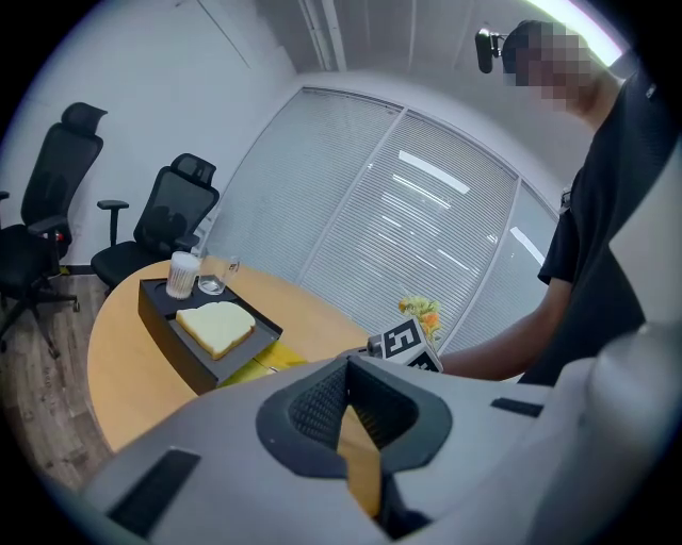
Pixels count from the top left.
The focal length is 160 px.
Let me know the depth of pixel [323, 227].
41.9 in
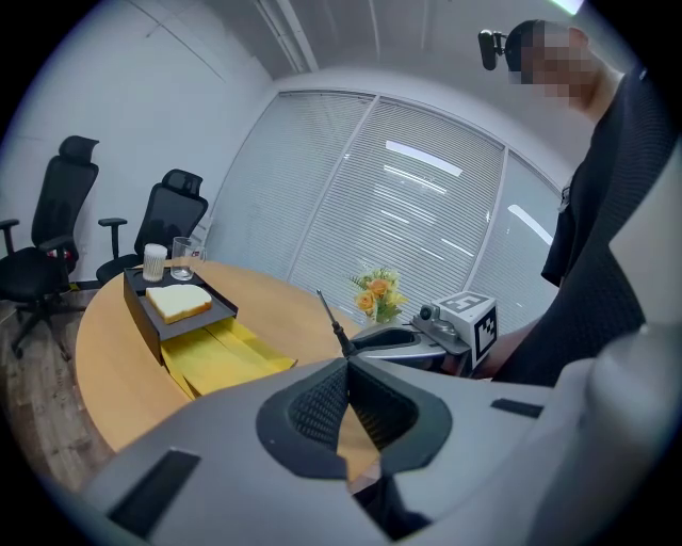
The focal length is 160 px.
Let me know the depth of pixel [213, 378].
8.7 in
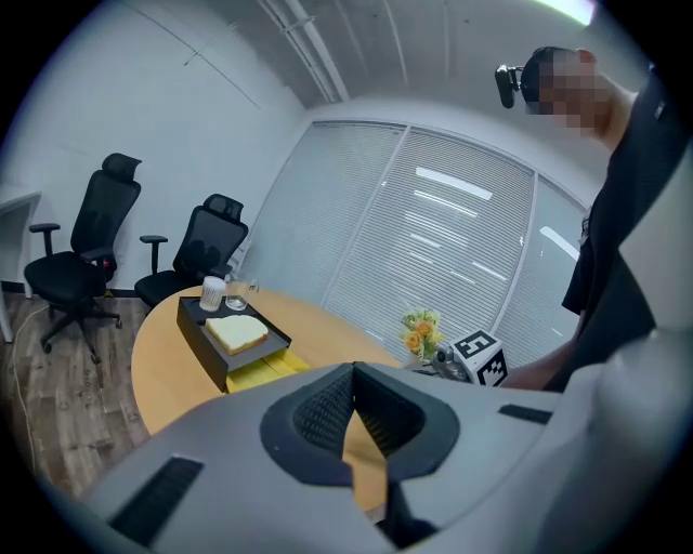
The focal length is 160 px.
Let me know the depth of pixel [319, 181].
51.1 in
